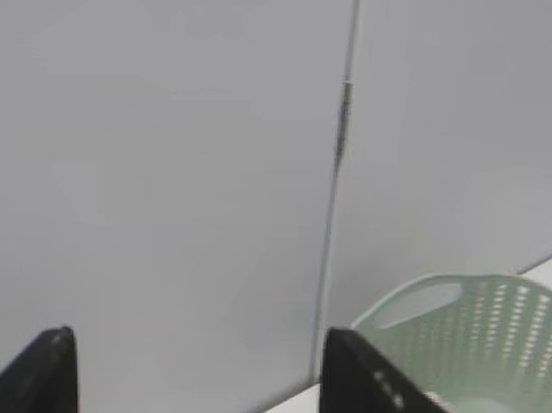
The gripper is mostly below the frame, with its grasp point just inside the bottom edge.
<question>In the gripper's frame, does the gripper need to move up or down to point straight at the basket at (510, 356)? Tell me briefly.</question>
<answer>Move the gripper down.</answer>
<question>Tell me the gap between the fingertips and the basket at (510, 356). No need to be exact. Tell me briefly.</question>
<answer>370 millimeters from the fingertips.</answer>
